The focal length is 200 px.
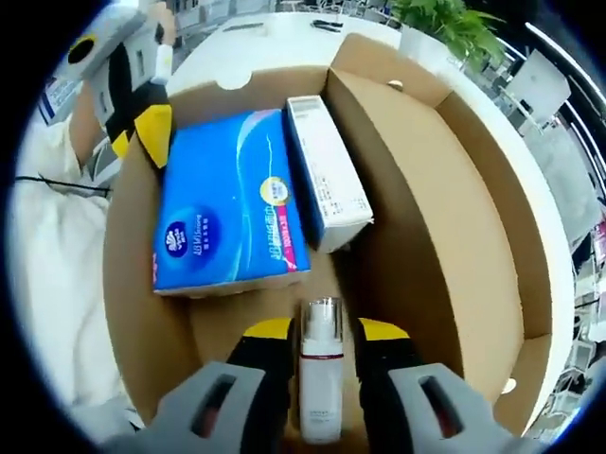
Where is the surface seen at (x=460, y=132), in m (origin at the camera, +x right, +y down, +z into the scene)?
(0.162, -0.112, 0.165)

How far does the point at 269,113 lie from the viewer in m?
0.137

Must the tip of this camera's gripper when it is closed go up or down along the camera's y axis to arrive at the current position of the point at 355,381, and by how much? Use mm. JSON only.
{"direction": "down", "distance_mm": 67}

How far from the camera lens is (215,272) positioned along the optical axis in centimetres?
8.9

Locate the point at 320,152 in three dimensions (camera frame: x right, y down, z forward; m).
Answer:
(0.001, -0.047, 0.115)

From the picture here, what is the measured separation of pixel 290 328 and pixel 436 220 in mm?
87

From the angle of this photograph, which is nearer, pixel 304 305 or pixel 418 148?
pixel 418 148

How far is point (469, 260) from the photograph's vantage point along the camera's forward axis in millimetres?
83

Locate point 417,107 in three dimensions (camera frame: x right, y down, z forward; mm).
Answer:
(97, -122, 153)

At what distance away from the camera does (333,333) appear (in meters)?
0.112

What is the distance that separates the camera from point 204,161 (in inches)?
4.34

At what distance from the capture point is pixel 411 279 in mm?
91

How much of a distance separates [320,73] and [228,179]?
0.113m

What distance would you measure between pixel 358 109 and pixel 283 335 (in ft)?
0.433

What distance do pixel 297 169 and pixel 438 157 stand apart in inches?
3.96

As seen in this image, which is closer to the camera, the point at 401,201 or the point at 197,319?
the point at 401,201

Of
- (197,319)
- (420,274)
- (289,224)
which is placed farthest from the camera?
(197,319)

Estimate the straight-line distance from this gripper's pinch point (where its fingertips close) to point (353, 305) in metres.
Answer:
0.025

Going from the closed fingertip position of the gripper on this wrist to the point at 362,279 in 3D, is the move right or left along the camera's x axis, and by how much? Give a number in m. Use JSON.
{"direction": "right", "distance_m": 0.021}

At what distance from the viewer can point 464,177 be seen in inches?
5.05

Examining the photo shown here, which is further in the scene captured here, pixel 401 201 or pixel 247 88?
pixel 247 88

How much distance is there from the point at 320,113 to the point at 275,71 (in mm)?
52

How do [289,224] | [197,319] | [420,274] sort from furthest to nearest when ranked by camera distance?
[197,319], [289,224], [420,274]

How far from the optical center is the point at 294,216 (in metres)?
0.110

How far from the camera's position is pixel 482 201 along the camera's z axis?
0.128m

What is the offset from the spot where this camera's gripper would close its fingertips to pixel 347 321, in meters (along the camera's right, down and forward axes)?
(0.011, 0.015, 0.015)

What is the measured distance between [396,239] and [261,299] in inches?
4.14
